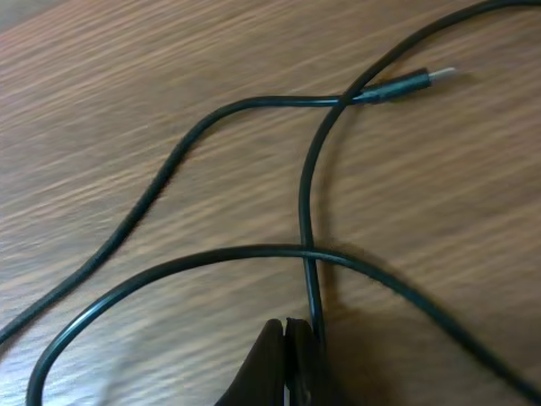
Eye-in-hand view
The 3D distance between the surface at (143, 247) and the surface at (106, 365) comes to 1.5 inches.
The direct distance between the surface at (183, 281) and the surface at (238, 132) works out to 2.2 inches.
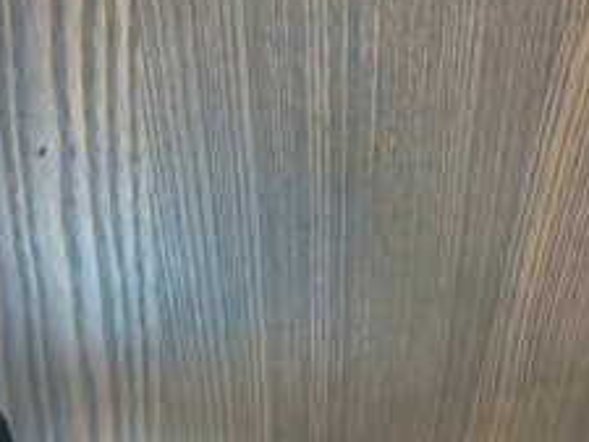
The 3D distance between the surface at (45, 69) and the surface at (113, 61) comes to 0.6 inches.
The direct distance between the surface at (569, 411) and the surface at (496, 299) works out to 3.4 inches.
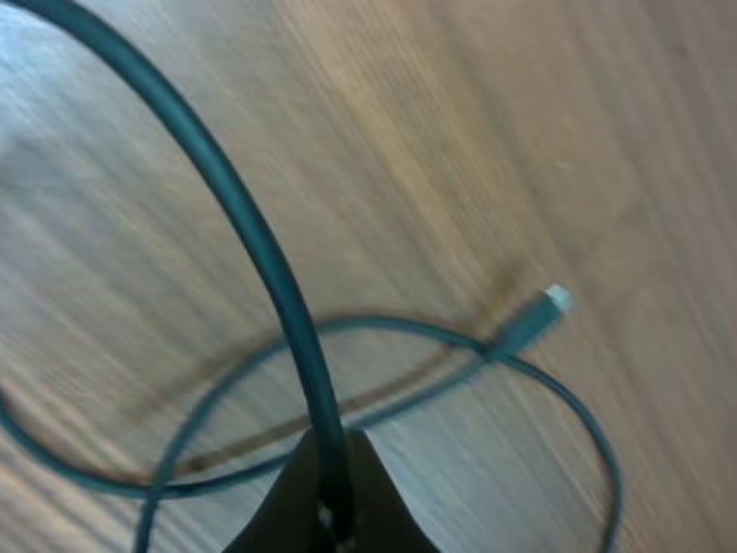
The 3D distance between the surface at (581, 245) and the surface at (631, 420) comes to 3.8 inches.
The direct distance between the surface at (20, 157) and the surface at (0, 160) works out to 0.2 inches.
